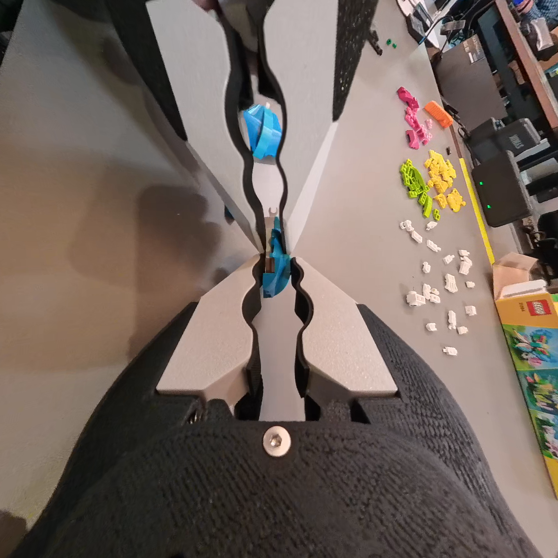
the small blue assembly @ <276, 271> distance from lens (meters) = 0.12
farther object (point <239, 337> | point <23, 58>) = point <23, 58>
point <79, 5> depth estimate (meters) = 0.15
